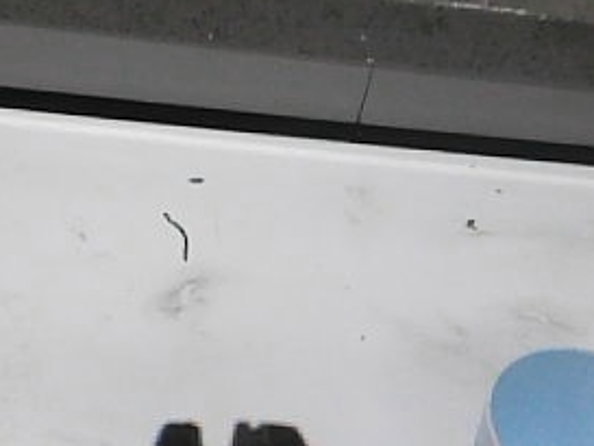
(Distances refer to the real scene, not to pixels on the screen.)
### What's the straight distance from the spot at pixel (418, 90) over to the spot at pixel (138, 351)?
222mm

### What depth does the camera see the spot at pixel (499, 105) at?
596mm

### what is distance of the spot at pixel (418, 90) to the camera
586mm

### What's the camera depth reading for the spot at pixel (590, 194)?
602mm

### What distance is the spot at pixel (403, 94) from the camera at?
589mm

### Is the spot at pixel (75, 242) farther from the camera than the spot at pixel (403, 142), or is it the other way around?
The spot at pixel (403, 142)

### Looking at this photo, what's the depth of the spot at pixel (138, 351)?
467mm

